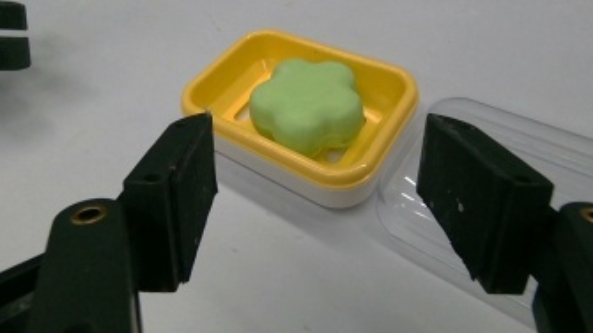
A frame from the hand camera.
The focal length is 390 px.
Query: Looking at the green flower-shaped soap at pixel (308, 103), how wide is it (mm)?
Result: The green flower-shaped soap at pixel (308, 103): about 59 millimetres.
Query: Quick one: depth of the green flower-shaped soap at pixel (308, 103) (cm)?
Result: That's 20.8 centimetres.
